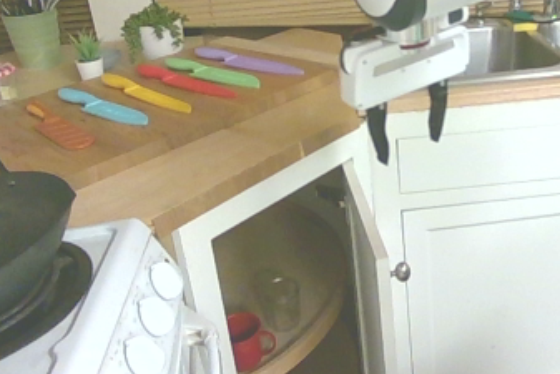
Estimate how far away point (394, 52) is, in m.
0.83
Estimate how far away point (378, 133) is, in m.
0.89
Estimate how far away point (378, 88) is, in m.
0.84
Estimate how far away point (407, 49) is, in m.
0.84
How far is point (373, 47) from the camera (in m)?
0.82
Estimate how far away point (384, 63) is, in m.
0.83
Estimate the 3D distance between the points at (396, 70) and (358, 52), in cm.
6.4
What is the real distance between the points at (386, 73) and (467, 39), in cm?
13.8
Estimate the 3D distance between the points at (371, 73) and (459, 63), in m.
0.15
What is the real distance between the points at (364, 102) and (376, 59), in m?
0.06
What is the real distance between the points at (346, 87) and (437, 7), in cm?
18.2
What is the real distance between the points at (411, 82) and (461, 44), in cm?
9.4
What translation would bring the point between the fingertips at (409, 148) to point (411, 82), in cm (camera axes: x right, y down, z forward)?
-0.1, -9.1, -6.5
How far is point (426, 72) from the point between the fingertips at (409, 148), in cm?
12.0
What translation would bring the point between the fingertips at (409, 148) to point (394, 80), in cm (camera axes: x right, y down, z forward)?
-2.4, -9.2, -8.3
